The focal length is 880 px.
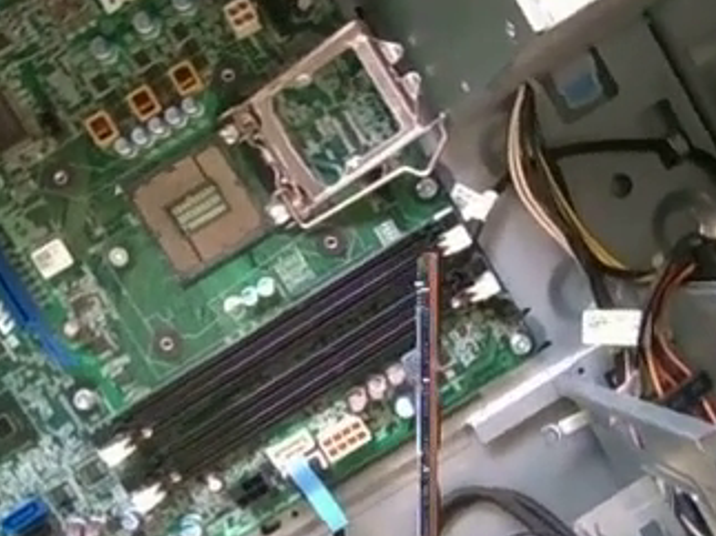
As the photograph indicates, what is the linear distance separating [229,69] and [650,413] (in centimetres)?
20.1

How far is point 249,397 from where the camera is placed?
13.23 inches

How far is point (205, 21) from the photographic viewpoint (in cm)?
34.4

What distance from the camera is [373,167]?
331 mm

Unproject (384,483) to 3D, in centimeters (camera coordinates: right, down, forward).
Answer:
(1.1, 9.0, 35.8)

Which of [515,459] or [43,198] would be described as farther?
[515,459]

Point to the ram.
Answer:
(426, 457)

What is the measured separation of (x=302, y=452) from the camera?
1.099 ft

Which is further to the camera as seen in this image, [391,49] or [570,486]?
[570,486]

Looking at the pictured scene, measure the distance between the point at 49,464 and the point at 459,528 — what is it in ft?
0.55

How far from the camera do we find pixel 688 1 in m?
0.33

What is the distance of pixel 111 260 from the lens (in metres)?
0.34

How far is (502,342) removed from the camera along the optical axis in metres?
0.35

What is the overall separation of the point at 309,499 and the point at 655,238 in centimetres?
17.7

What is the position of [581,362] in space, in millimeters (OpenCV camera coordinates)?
(91, 39, 355)

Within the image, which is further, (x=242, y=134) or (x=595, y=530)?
(x=242, y=134)

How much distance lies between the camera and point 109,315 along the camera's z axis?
34.0 centimetres

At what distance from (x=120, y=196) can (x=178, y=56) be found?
5.8 centimetres
